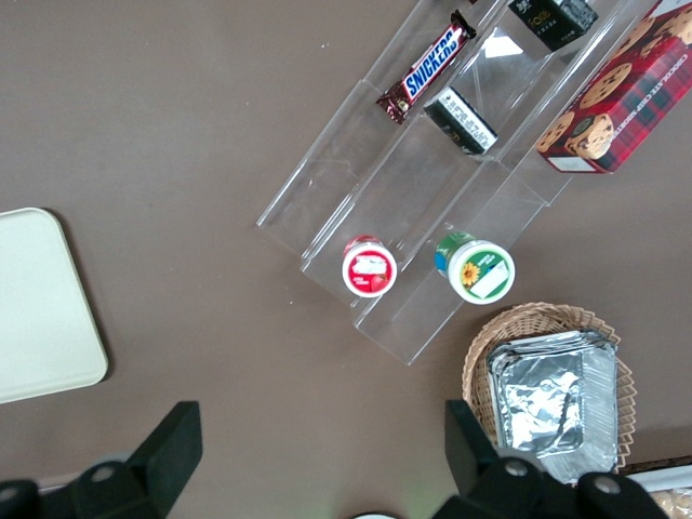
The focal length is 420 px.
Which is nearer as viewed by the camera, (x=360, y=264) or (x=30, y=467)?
(x=360, y=264)

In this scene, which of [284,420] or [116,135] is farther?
[284,420]

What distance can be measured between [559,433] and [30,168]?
32.62 inches

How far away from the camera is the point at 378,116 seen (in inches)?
21.75

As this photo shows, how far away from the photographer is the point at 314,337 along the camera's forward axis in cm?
61.4

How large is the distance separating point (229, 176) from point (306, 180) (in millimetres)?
104

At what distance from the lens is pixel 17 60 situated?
53.0cm

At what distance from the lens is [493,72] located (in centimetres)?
52.2

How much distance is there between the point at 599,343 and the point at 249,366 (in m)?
0.489

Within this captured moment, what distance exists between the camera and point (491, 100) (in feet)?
1.744

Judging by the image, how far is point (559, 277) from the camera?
60.5 cm

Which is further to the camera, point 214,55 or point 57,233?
point 57,233

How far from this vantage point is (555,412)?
591 millimetres

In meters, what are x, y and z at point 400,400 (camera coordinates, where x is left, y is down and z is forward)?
(-0.076, 0.215, 0.637)

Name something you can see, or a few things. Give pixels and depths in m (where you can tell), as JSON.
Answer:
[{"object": "green gum", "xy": [475, 267], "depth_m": 0.357}, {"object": "clear stepped rack", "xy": [433, 194]}, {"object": "tray", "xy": [44, 308], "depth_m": 0.593}]

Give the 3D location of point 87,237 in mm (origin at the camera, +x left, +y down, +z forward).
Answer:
(368, -32, 576)

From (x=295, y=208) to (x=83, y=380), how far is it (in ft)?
1.346

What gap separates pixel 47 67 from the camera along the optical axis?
0.532 metres
